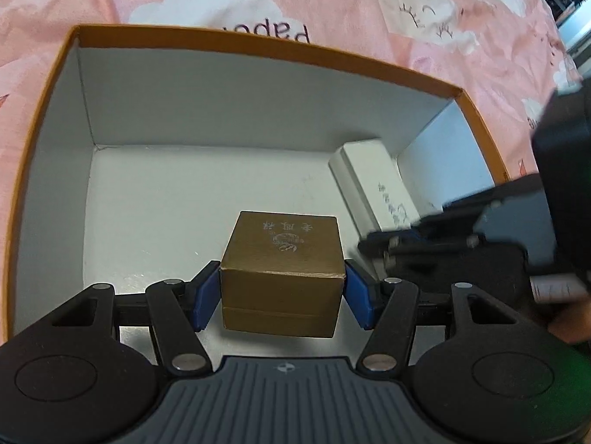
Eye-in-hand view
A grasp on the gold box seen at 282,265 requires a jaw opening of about 5.2 cm.
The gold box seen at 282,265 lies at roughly 13.7 cm from the camera.
